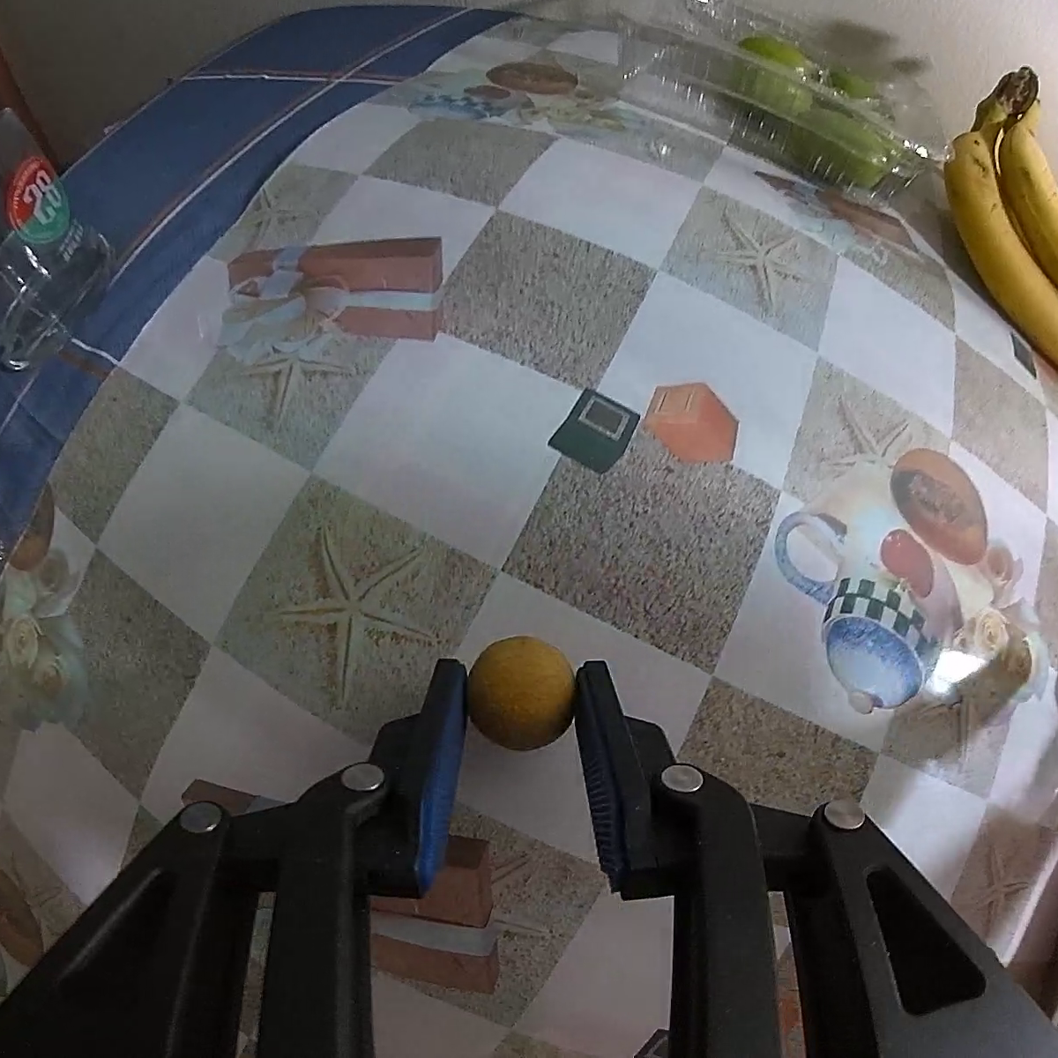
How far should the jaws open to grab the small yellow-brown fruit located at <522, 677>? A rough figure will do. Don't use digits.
two centimetres

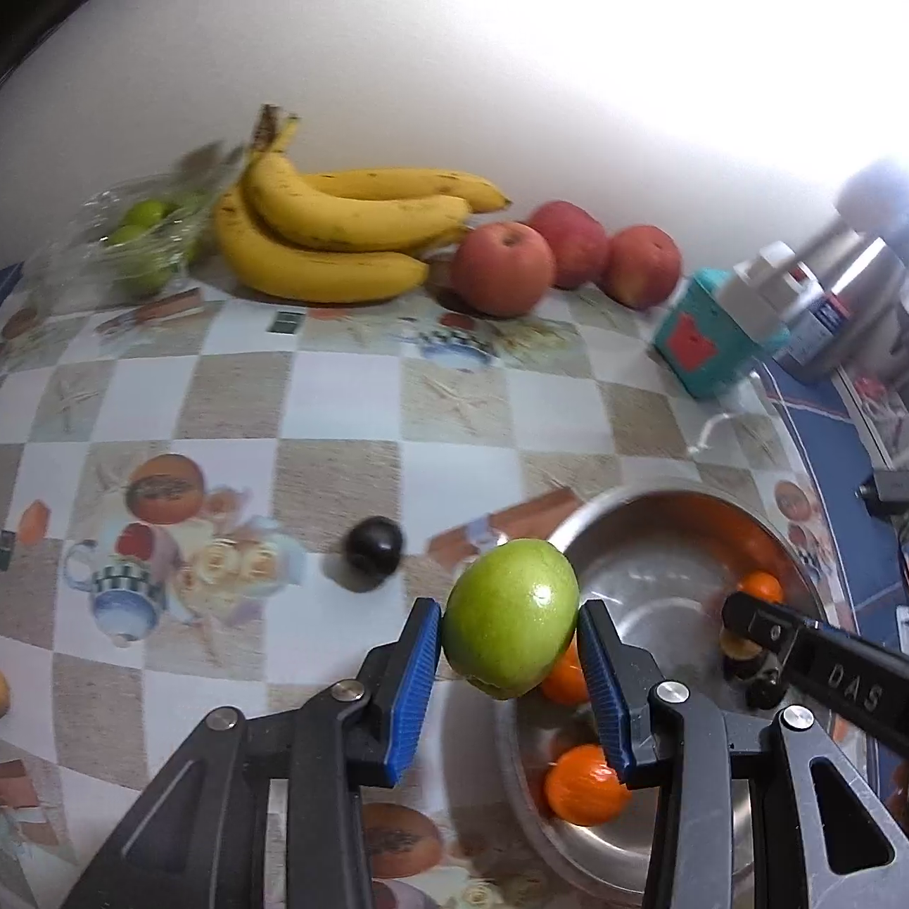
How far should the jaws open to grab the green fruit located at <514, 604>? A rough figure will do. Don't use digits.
four centimetres

